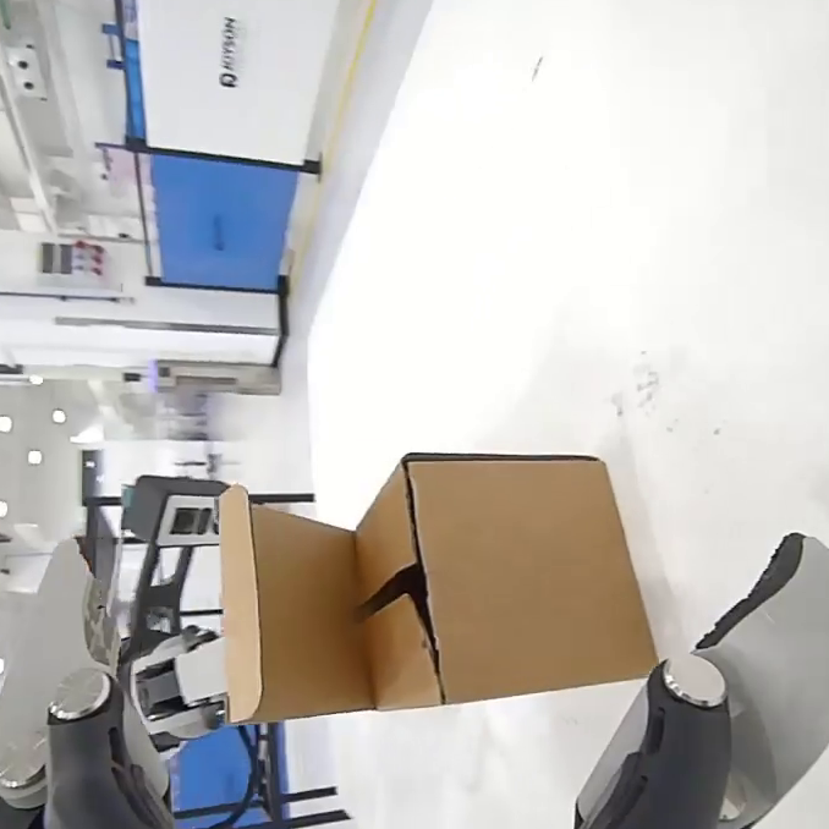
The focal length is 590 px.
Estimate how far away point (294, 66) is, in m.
2.656
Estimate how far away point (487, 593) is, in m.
0.194
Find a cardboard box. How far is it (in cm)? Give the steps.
Position in the image: (486, 575)
Endpoints: (419, 456), (444, 702)
Size in pixels = sqrt((444 - 419)**2 + (702 - 456)**2) = 247 px
Actual size ~ 8.1 cm
Depth = focal length * actual size / size in pixels = 590 * 8.1 / 247 = 19.3 cm
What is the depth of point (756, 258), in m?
0.158
